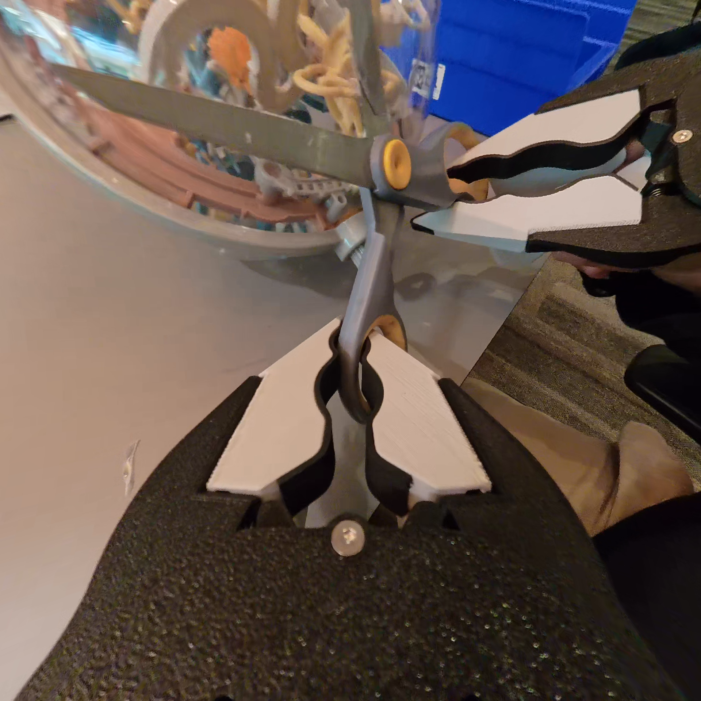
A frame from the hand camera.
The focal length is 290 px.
the orange pivot @ 396,163–the grey table @ 114,341 distance (meters) = 0.196
relative depth pixel 202,253 wrt the orange pivot @ 396,163 (meters) = 0.132
depth of the grey table @ 114,341 (meters) = 0.186
distant one of pixel 511,508, pixel 238,177 = pixel 238,177
closer to camera (pixel 243,265 vs pixel 389,219) = pixel 389,219
farther from viewpoint pixel 522,212 vs pixel 700,382 = pixel 700,382
spatial distance pixel 511,508 to pixel 389,219 (meters) = 0.097
